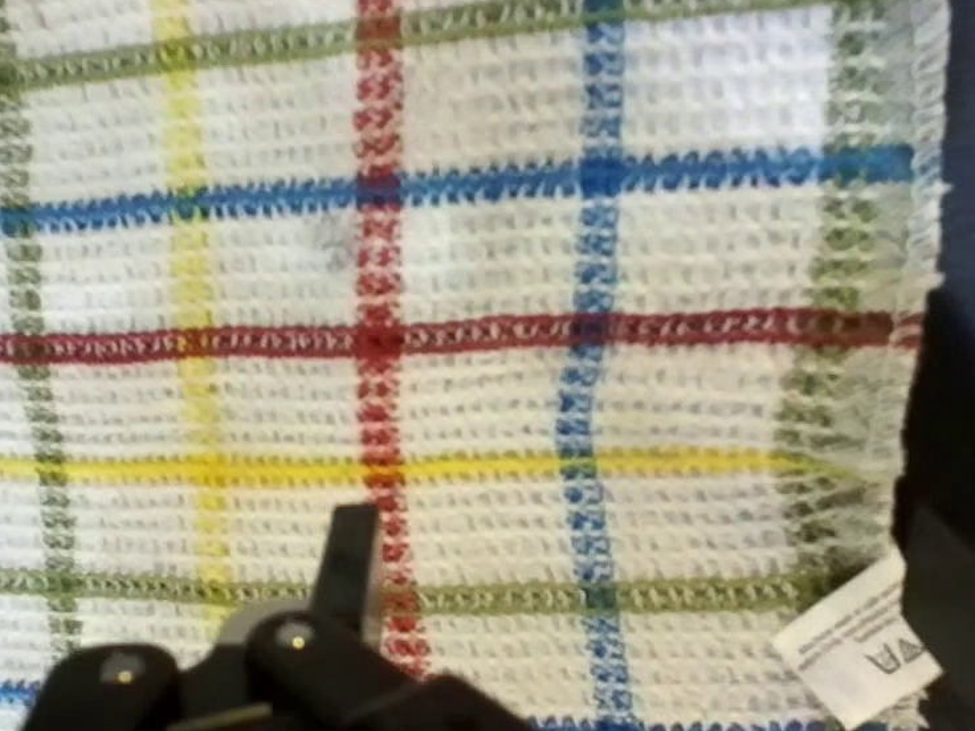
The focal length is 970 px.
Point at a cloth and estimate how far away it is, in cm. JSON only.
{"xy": [477, 412], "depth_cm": 19.5}
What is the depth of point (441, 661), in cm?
20.8
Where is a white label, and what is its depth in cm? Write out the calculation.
Pixel: (861, 645)
Edge pixels: (831, 592), (916, 693)
Span in pixels = sqrt((916 - 831)**2 + (693 - 592)**2) = 132 px
True span ~ 2.5 cm
Depth = focal length * true span / span in pixels = 970 * 2.5 / 132 = 18.4 cm
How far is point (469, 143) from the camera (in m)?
0.185
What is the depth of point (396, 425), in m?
0.199
